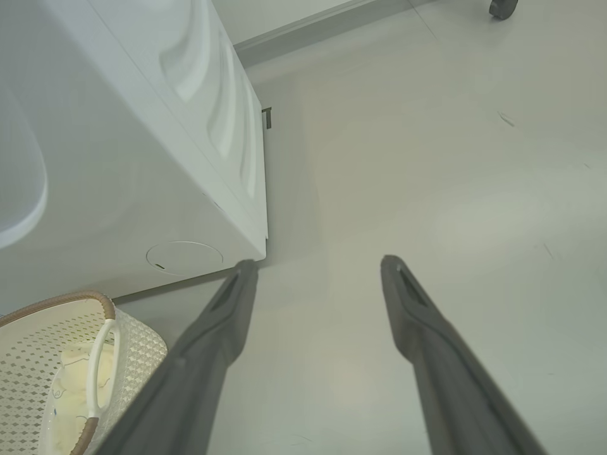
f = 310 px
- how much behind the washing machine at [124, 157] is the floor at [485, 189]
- 16.6 cm
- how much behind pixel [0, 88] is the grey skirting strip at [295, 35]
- 62.7 cm
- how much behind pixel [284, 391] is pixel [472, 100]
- 16.4 cm
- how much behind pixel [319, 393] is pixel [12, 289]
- 9.7 cm
